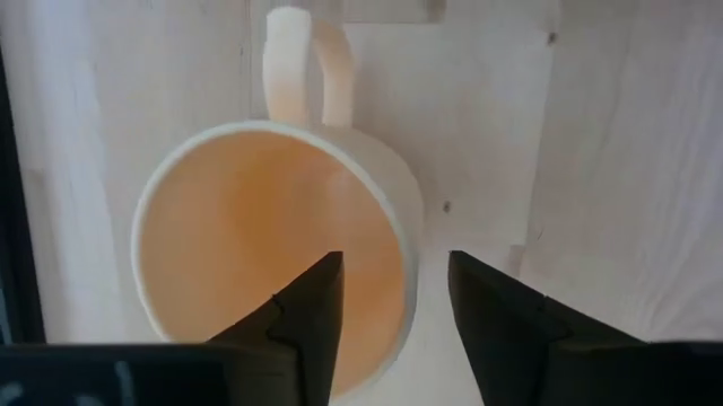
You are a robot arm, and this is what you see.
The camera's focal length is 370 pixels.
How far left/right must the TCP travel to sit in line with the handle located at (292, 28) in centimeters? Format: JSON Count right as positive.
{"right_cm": -3.1}
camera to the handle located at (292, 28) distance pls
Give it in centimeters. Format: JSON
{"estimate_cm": 10.5}
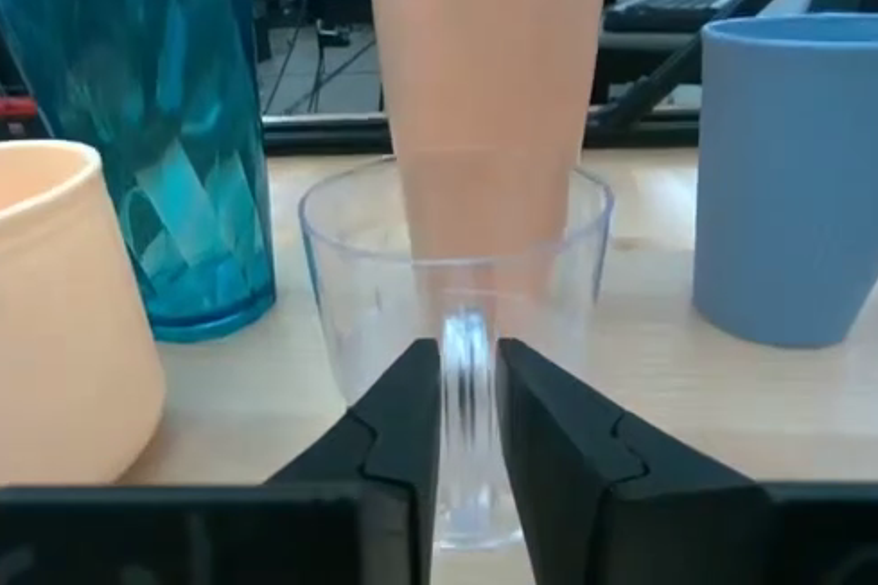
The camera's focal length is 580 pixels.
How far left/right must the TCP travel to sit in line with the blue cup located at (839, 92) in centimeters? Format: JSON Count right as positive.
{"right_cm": 11.0}
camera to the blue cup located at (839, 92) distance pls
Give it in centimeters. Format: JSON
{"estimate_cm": 16.3}
